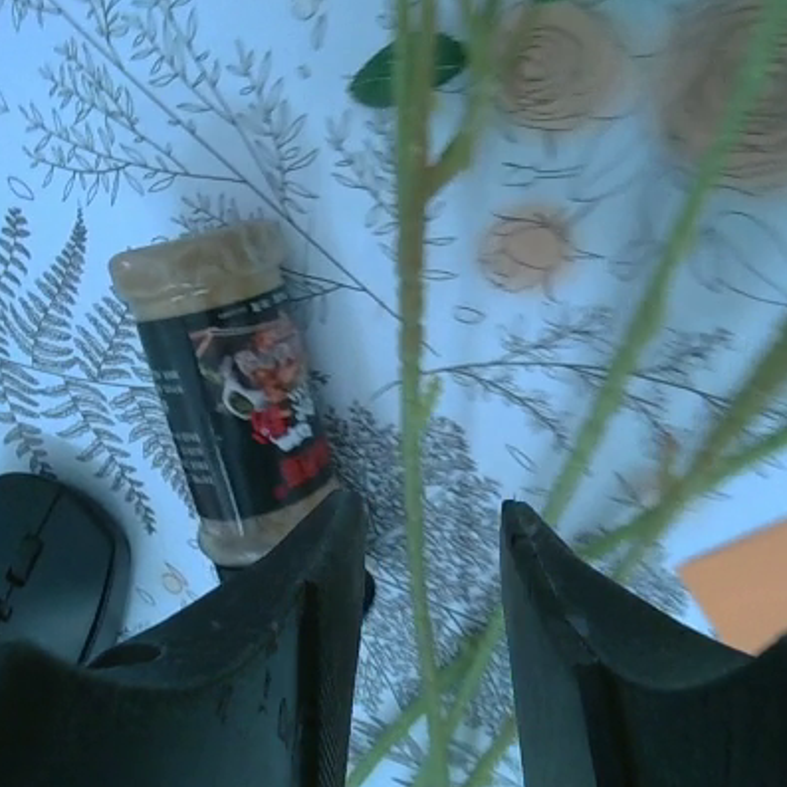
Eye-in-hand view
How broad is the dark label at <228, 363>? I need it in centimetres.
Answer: 3.4 centimetres
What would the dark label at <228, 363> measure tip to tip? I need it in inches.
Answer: 1.9 inches
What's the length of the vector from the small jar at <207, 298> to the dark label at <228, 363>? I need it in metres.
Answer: 0.015 metres
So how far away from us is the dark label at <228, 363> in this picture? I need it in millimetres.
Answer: 176 millimetres
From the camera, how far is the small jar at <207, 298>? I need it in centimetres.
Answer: 17.0 centimetres
